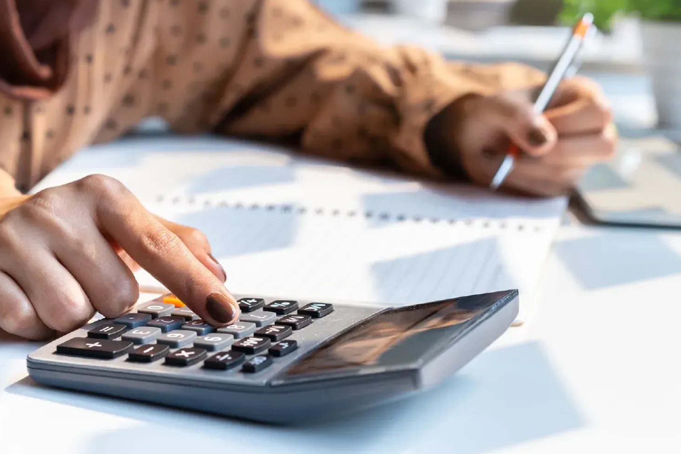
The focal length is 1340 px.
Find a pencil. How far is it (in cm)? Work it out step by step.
Pixel: (549, 88)
Endpoints: (493, 189), (590, 14)
Size in the image = sqrt((590 - 493)^2 + (189 - 14)^2) = 200 px
Actual size ≈ 11.6 cm
Distance from the camera = focal length * actual size / size in the image = 1340 * 11.6 / 200 = 77.7 cm
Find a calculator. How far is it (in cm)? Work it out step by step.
Pixel: (275, 353)
Endpoints: (30, 368), (502, 332)
Size in the image = sqrt((502 - 30)^2 + (368 - 332)^2) = 473 px
Actual size ≈ 15.9 cm
Distance from the camera = focal length * actual size / size in the image = 1340 * 15.9 / 473 = 45.0 cm
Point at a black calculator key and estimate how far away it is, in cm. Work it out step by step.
Pixel: (93, 347)
Endpoints: (57, 347), (130, 347)
Size in the image = 130 - 57 = 73 px
Actual size ≈ 2.5 cm
Distance from the camera = focal length * actual size / size in the image = 1340 * 2.5 / 73 = 45.9 cm
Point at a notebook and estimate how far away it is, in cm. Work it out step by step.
Pixel: (332, 223)
Endpoints: (57, 170), (541, 263)
Size in the image = sqrt((541 - 57)^2 + (263 - 170)^2) = 493 px
Actual size ≈ 24.7 cm
Distance from the camera = focal length * actual size / size in the image = 1340 * 24.7 / 493 = 67.1 cm
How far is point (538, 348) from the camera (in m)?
0.505
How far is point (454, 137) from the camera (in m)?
0.798
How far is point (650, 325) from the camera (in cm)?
53.0
